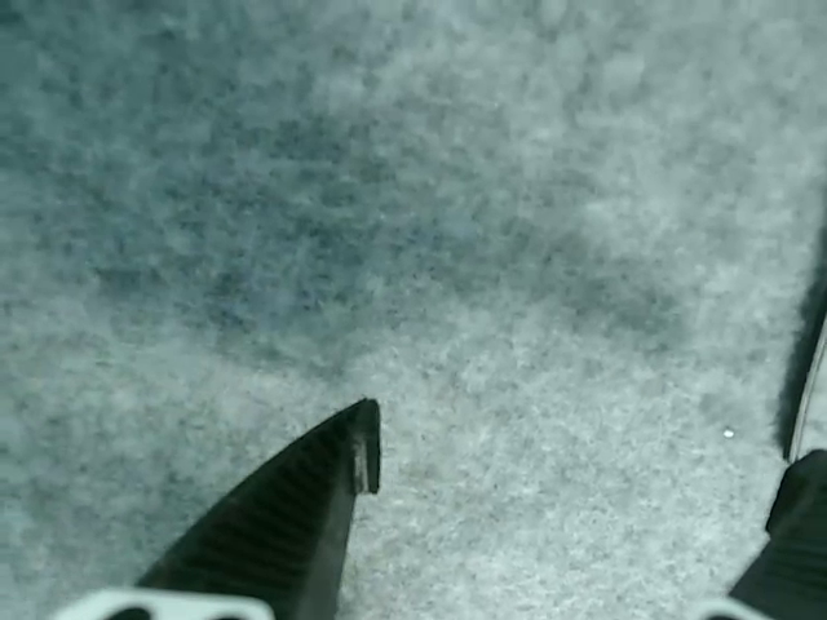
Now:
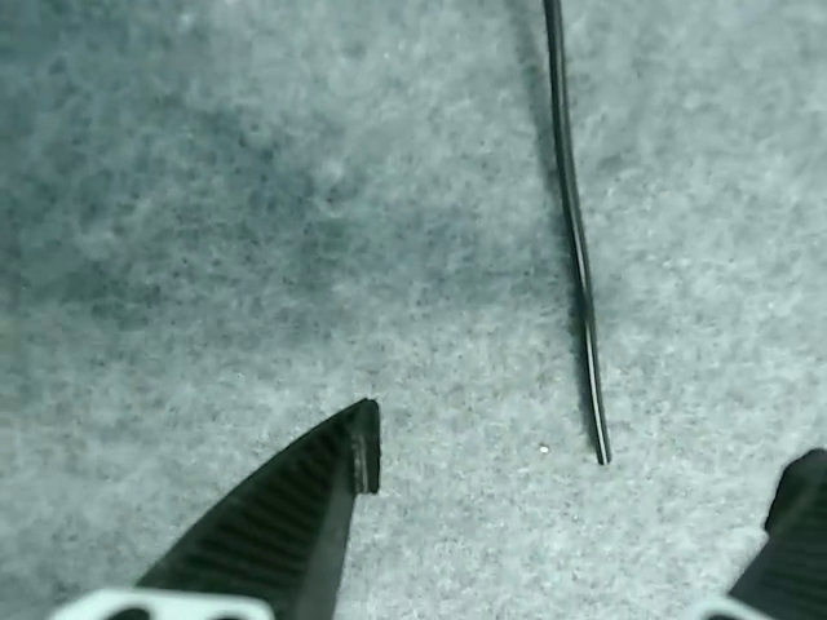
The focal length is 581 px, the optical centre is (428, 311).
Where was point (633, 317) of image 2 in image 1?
out of view
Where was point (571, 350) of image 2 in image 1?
[796, 333]
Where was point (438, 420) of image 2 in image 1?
[630, 379]
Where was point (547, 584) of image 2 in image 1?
[682, 573]
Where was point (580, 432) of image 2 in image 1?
[773, 423]
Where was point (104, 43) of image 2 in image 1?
out of view
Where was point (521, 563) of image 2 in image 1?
[663, 547]
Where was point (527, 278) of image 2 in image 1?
[781, 243]
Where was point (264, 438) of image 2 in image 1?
[441, 359]
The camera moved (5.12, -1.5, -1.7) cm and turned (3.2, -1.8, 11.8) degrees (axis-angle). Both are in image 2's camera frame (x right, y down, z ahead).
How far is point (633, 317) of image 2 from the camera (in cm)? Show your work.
Match in image 1: out of view, so can't triangulate
Depth by eye ≈ 14.4 cm
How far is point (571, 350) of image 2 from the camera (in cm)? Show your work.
Match in image 1: (796, 333)
Lens distortion: small
With the camera's turn undone = (796, 333) rotated by (-3.2, 1.8, -11.8) degrees = (822, 287)
Disparity in x = 822 − 571 = 251 px
Pixels from centre = 822 − 428 = 394 px
Depth = (focal length × move right − pixels from centre × move ahead) ÷ disparity = (581 × 5.12 − 394 × (-1.7)) ÷ 251 = (2974.72 − (-669.8)) ÷ 251 = 3644.52 ÷ 251 = 14.5 cm
